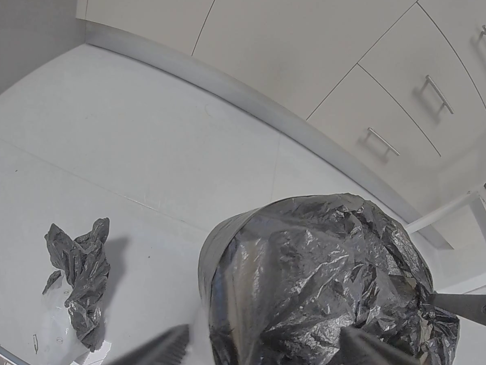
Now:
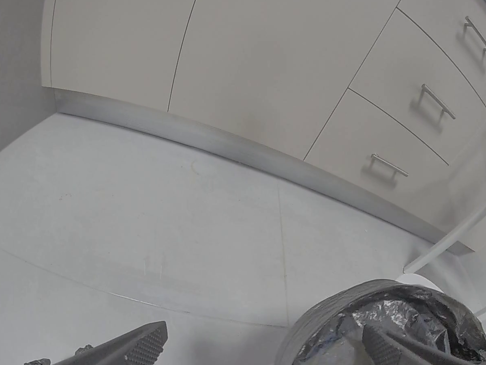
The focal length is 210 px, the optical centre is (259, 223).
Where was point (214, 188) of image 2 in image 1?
[221, 130]
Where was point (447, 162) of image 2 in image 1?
[440, 153]
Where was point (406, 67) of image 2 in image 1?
[415, 57]
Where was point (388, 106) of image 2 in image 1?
[391, 88]
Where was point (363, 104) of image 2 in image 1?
[368, 81]
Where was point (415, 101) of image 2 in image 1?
[418, 89]
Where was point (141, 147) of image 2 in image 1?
[161, 85]
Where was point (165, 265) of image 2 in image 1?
[171, 182]
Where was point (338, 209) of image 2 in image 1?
[330, 173]
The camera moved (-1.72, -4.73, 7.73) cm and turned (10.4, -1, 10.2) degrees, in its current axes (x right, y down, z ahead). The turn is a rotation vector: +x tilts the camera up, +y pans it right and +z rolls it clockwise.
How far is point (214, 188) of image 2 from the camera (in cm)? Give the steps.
Same point in image 1: (221, 130)
Lens distortion: too large to triangulate
Depth by eye ≈ 51.3 cm
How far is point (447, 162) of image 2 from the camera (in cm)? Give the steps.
Same point in image 1: (440, 153)
Lens distortion: too large to triangulate
Depth by eye ≈ 51.8 cm
